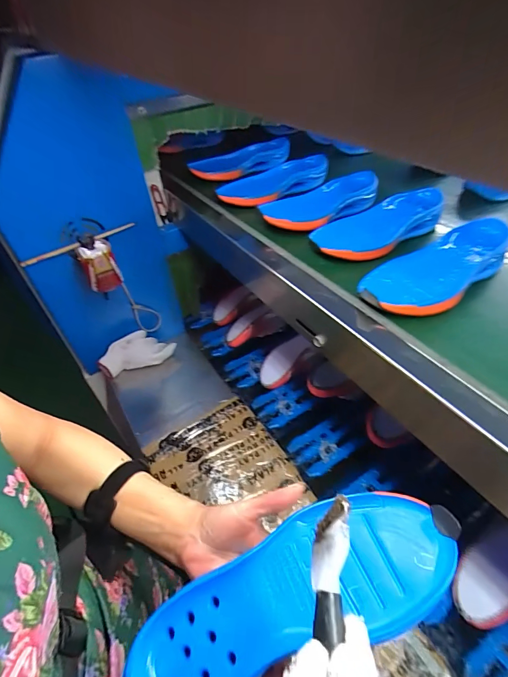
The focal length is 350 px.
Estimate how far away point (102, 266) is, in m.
0.677
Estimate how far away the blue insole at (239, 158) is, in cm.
78.5
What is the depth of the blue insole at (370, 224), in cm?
55.5
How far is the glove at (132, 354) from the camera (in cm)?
88.3
